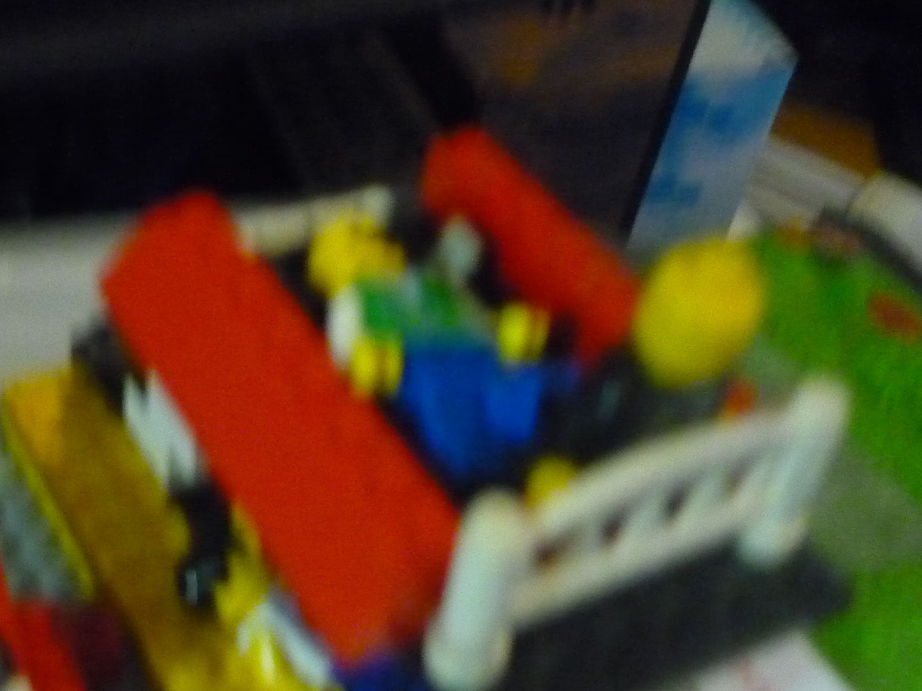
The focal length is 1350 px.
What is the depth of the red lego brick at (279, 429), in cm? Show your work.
Edge pixels: (149, 209), (423, 631)
Physical size ≈ 5.7 cm
Size in pixels = √((423 - 149)² + (631 - 209)²) = 503 px
Depth = focal length × physical size / size in pixels = 1350 × 5.7 / 503 = 15.3 cm
